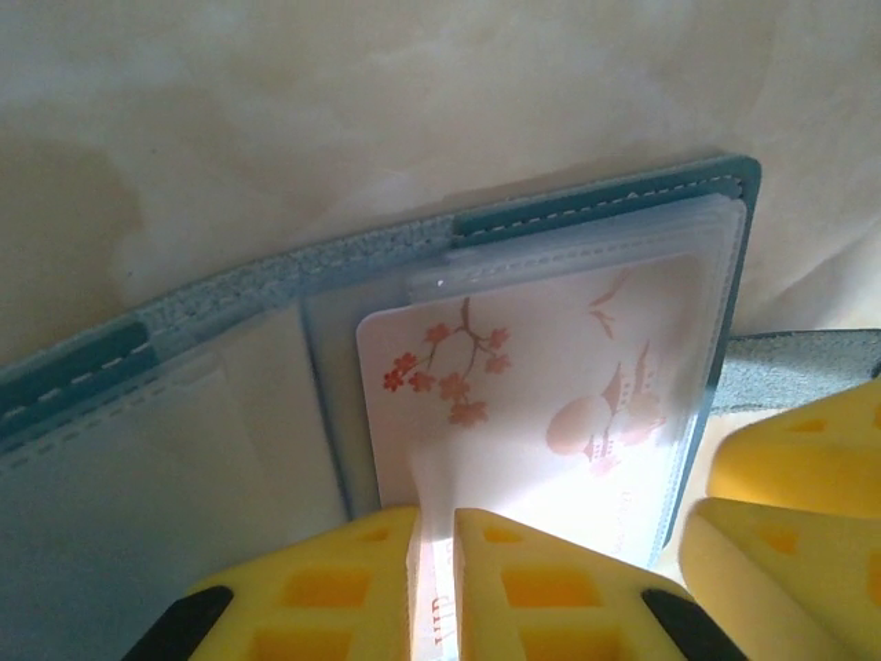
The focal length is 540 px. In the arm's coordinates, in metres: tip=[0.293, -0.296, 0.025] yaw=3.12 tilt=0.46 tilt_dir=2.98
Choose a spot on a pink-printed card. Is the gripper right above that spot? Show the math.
Pink-printed card: at (533, 402)
Where the gripper would land: (432, 527)
Error right in the picture: about 0.018 m
Error up in the picture: about 0.022 m
Picture right, in the arm's axes = (cos(yaw), sin(yaw)) = (cos(3.12), sin(3.12)) = (-1.000, 0.022)
Picture up, in the arm's axes = (-sin(yaw), cos(yaw)) = (-0.022, -1.000)
Move = error right * picture right + error up * picture up = 0.018 * (-1.000, 0.022) + 0.022 * (-0.022, -1.000) = (-0.018, -0.022) m
Target = tip + move = (0.293, -0.296) + (-0.018, -0.022) = (0.275, -0.318) m
Length of the move = sqrt((-0.018)^2 + (-0.022)^2) = 0.028 m
Lined up (within 0.02 m)? 0.028 >= 0.02, so no
